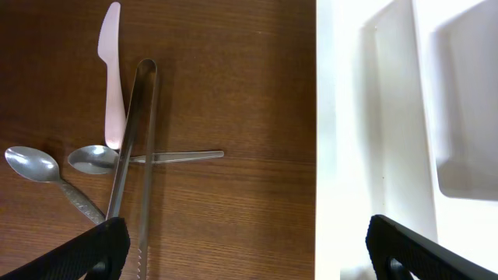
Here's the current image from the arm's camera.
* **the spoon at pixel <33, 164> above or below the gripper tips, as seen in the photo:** above
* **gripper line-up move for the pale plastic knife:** left: 0.16m and up: 0.05m
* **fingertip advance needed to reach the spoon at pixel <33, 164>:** 0.12m
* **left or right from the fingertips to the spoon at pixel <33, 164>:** left
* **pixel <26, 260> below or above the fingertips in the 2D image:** below
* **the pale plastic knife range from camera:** 0.28m
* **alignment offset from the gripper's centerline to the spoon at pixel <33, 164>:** left: 0.19m and down: 0.05m
